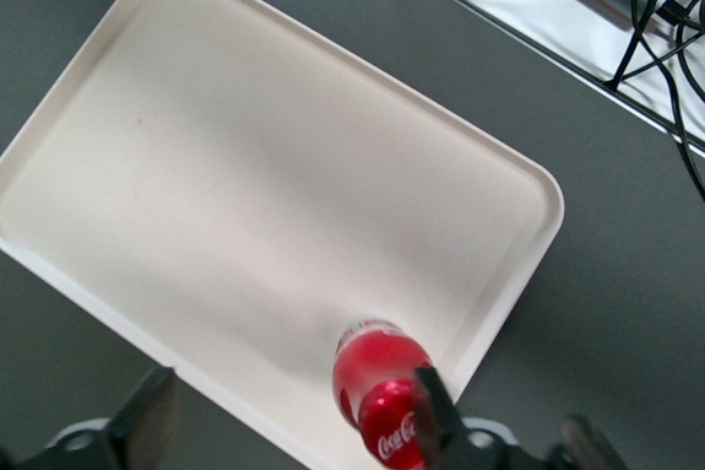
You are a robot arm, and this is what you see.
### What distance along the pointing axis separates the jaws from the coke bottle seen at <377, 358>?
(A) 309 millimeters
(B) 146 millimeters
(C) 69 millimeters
(C)

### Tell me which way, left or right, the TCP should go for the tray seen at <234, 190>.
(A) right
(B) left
(B)

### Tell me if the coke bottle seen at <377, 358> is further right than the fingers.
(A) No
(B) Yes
(B)

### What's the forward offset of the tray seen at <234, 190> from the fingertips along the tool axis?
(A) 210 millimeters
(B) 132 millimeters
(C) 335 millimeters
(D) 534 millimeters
(A)

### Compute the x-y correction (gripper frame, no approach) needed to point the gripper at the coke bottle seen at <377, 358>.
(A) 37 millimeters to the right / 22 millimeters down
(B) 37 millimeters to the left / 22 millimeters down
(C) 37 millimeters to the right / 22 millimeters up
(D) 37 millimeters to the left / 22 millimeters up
(A)

